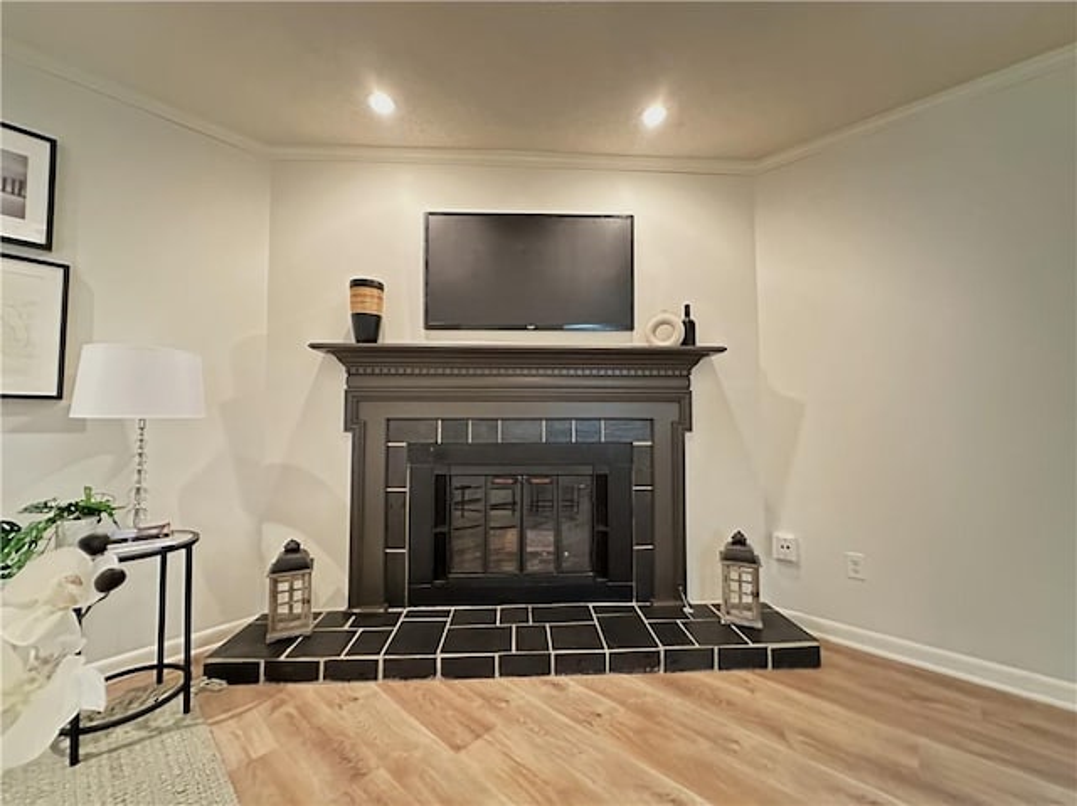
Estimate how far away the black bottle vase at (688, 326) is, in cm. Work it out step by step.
Edges: (689, 303), (688, 346)
True size ≈ 22.1 cm
Size in the image = sqrt((689 - 688)^2 + (346 - 303)^2) = 43 px
Focal length ≈ 480 px
Depth = focal length * true size / size in the image = 480 * 22.1 / 43 = 246.7 cm
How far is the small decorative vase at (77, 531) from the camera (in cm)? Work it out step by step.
Edges: (54, 536), (102, 530)
True size ≈ 14.2 cm
Size in the image = sqrt((102 - 54)^2 + (536 - 530)^2) = 48 px
Depth = focal length * true size / size in the image = 480 * 14.2 / 48 = 142.0 cm
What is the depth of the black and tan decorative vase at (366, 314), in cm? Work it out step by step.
Edges: (366, 277), (366, 343)
True size ≈ 32.2 cm
Size in the image = 343 - 277 = 66 px
Depth = focal length * true size / size in the image = 480 * 32.2 / 66 = 234.2 cm
